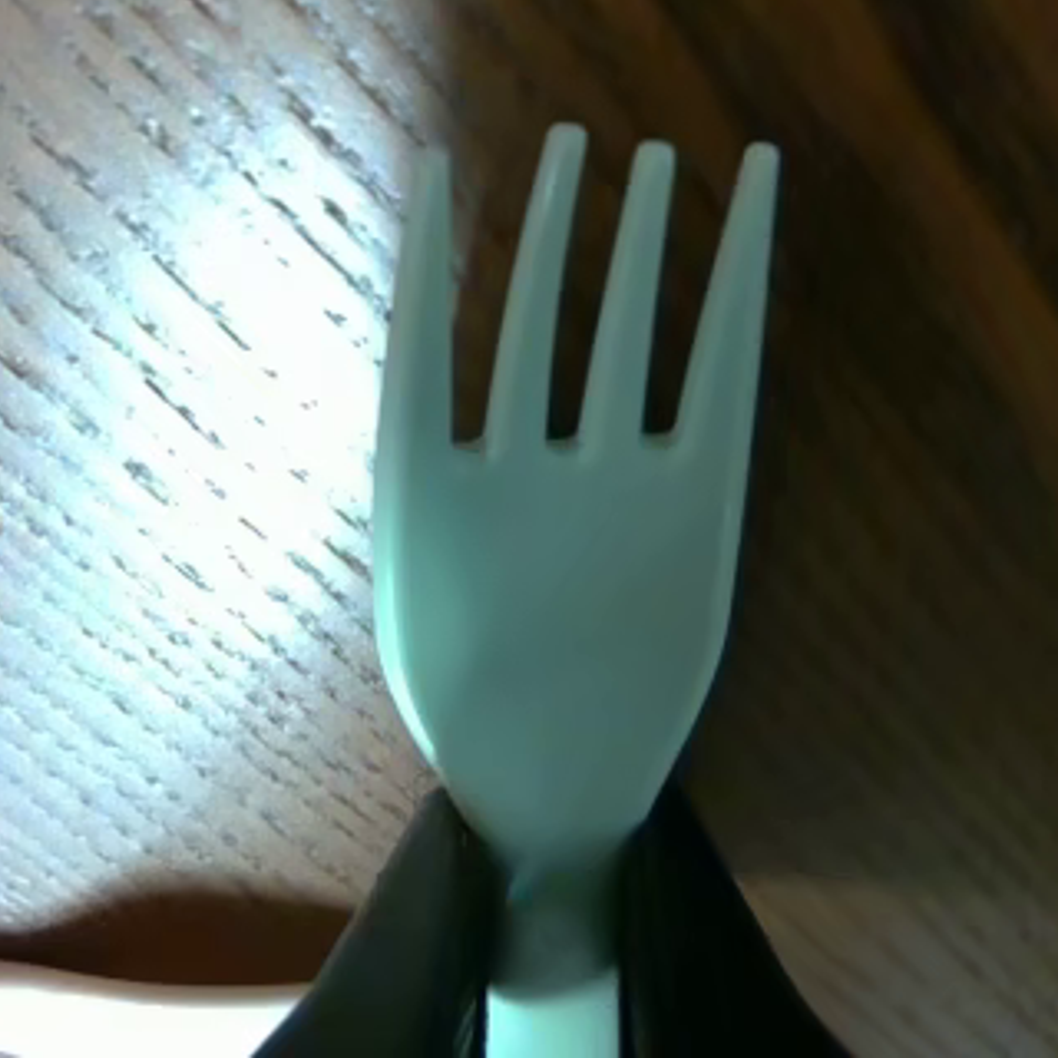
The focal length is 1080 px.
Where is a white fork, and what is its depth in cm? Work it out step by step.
Position in the image: (557, 543)
Edge pixels: (379, 572), (724, 610)
Size in the image = sqrt((724 - 379)^2 + (610 - 572)^2) = 347 px
True size: about 2.4 cm
Distance from the camera = focal length * true size / size in the image = 1080 * 2.4 / 347 = 7.5 cm
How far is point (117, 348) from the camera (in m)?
0.075
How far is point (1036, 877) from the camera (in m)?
0.096
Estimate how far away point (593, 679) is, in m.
0.075
